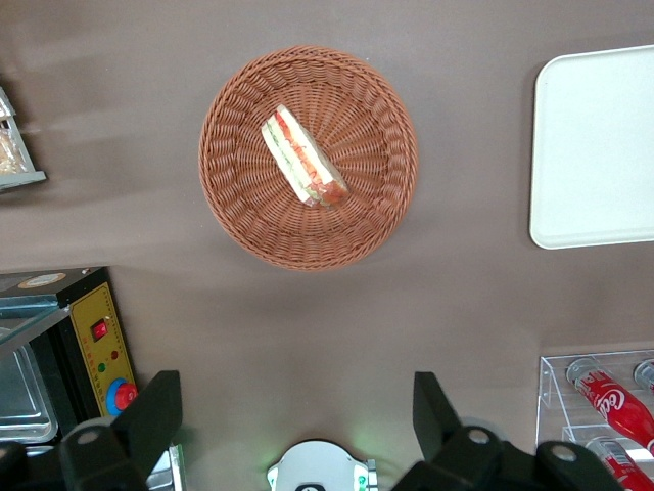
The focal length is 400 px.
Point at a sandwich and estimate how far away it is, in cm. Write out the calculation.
Location: (317, 181)
Edge pixels: (283, 174), (318, 147)
Apparent span = √((318 - 283)² + (174 - 147)²) = 44 px
Real span ≈ 5.3 cm
Depth = focal length × real span / apparent span = 400 × 5.3 / 44 = 48.2 cm
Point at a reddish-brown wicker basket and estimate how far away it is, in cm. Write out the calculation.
Location: (351, 109)
Edge pixels: (308, 46), (308, 270)
Apparent span = 270 - 46 = 224 px
Real span ≈ 29.1 cm
Depth = focal length × real span / apparent span = 400 × 29.1 / 224 = 52.0 cm
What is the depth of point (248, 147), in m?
0.57
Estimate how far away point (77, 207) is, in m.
0.62
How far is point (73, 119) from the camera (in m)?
0.58
